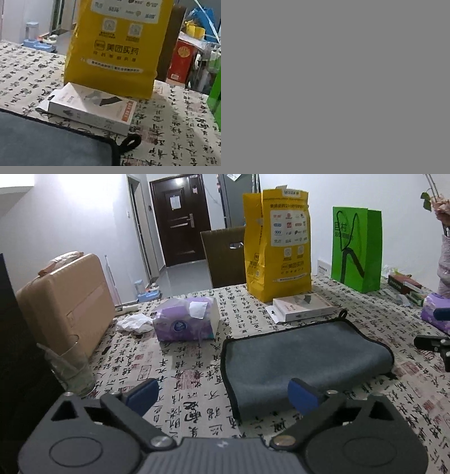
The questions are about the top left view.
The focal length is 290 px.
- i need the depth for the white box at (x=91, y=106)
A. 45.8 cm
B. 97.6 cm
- A. 45.8 cm
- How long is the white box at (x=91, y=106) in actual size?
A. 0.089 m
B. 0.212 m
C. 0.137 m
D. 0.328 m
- C. 0.137 m
